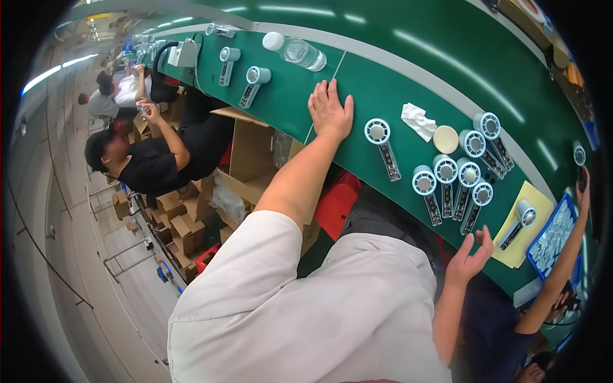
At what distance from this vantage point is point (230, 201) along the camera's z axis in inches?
61.98

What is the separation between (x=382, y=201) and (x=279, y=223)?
1.624 feet

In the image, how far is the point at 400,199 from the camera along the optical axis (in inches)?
18.73

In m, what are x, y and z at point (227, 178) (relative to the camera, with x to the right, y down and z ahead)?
(-0.395, -0.082, 0.934)

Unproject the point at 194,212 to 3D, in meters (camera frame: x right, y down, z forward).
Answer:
(-1.179, 0.188, 1.822)

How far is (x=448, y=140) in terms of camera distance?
0.34 m

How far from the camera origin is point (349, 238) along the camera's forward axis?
524 millimetres

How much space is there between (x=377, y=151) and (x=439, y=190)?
0.18 m

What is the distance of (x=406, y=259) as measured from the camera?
400 millimetres

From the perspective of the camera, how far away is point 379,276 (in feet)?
0.84

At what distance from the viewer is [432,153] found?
1.293 ft

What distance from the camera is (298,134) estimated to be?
22.52 inches

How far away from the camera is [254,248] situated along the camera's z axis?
229mm

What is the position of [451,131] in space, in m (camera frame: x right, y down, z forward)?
(0.327, -0.142, 0.333)

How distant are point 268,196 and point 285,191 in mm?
30
